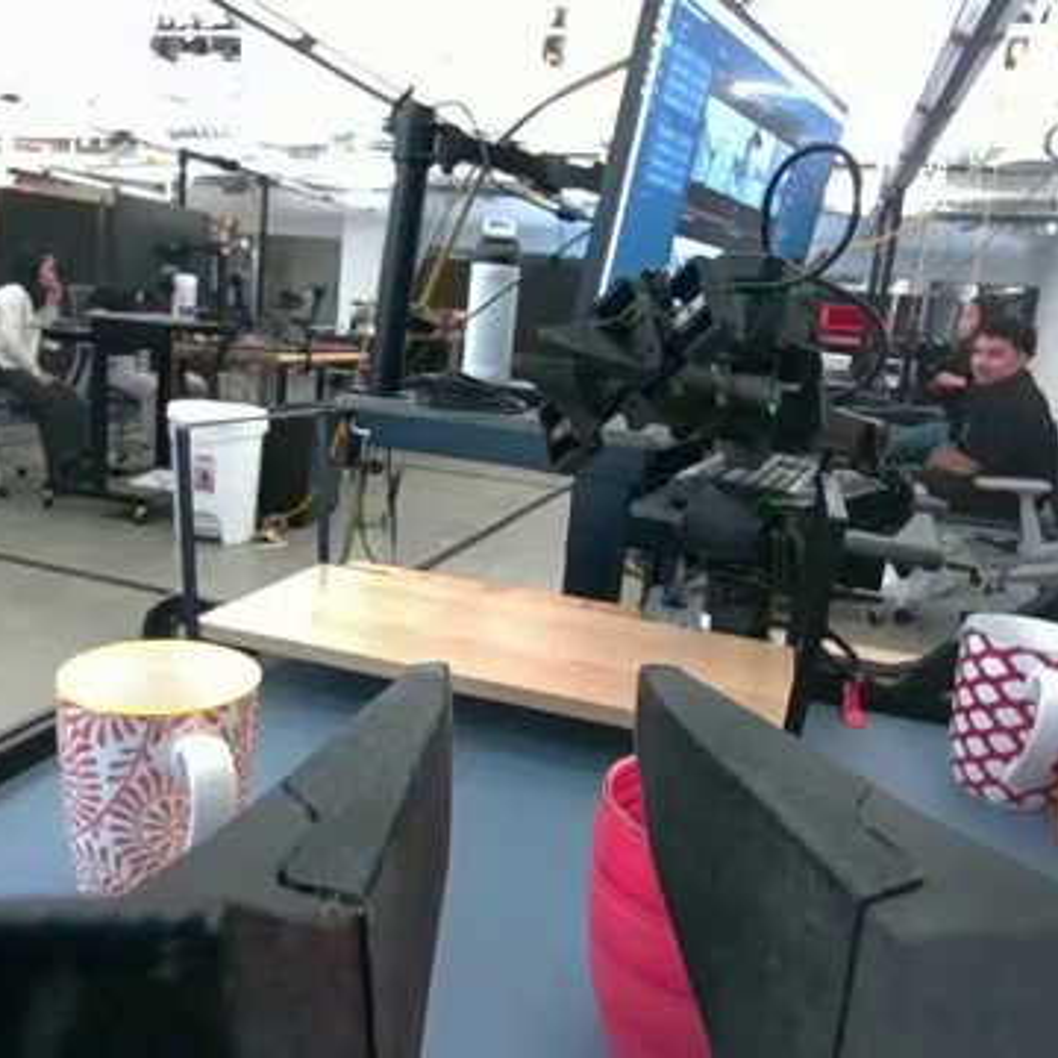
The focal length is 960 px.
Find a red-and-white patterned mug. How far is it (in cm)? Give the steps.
Location: (1012, 645)
Edges: (986, 797), (1045, 621)
Span in the image = √((1045 − 986)² + (797 − 621)²) = 186 px
True span ≈ 11.8 cm
Depth = focal length × true span / span in the image = 960 × 11.8 / 186 = 60.9 cm
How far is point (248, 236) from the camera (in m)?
5.17
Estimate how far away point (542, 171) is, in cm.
135.9
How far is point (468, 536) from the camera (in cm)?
414.7
